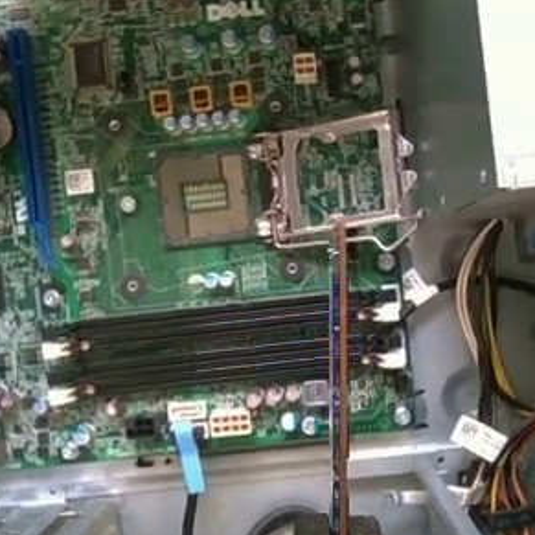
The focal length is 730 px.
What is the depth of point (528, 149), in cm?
19.3
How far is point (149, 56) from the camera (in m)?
0.335
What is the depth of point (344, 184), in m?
0.335
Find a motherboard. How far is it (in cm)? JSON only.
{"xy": [120, 151], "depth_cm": 33.8}
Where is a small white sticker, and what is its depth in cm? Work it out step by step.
Location: (475, 436)
Endpoints: (455, 427), (501, 450)
Apparent size = √((501 − 455)² + (450 − 427)²) = 51 px
Real size ≈ 2.1 cm
Depth = focal length × real size ÷ apparent size = 730 × 2.1 ÷ 51 = 30.1 cm
